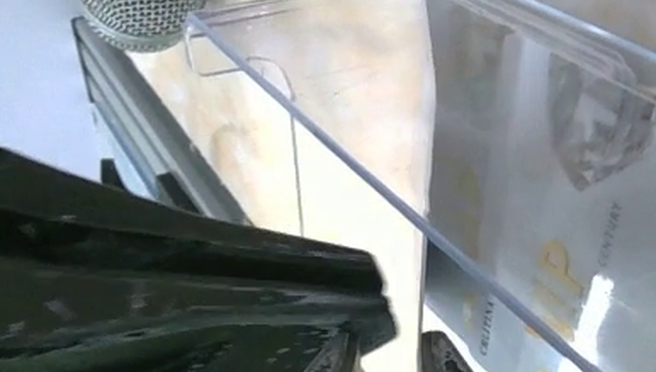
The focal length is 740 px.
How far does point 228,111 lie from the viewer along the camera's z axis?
0.346 meters

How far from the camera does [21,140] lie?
26.86 inches

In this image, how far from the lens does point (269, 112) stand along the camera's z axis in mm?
301

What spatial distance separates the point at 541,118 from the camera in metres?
0.139

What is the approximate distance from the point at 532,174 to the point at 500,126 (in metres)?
0.012

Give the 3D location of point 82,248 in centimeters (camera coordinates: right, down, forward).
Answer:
(-4.4, 1.2, 13.7)

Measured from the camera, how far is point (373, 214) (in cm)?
24.4

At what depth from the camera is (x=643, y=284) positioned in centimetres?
12.4

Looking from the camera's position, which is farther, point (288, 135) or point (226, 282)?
point (288, 135)

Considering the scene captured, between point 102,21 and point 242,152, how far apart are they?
83 mm

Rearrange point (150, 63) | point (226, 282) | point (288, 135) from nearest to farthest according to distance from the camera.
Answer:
point (226, 282) → point (288, 135) → point (150, 63)

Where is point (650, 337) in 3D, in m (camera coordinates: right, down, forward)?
(0.058, 0.027, 0.125)

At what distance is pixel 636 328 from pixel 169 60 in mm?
329

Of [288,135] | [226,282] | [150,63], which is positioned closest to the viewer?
[226,282]

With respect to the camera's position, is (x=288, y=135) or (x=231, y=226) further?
(x=288, y=135)

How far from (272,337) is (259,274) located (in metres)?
0.016

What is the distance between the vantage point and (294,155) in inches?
11.44

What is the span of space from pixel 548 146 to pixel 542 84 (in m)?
0.012

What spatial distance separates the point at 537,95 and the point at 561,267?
3.4 centimetres

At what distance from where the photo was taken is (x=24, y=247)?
135mm

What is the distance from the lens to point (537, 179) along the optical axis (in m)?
0.142

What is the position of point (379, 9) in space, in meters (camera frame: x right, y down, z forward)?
(0.013, -0.041, 0.174)
